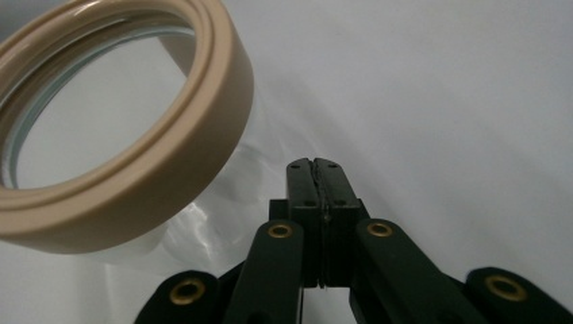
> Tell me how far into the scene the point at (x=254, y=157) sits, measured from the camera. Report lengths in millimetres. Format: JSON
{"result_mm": 160}
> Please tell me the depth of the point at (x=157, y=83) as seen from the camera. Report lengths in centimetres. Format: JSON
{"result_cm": 20.4}
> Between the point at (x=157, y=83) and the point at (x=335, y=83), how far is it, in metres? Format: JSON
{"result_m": 0.123}
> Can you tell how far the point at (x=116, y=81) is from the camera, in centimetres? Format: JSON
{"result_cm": 21.3}
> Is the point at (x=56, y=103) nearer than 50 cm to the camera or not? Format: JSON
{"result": true}
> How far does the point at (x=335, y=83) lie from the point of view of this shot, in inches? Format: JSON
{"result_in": 6.9}
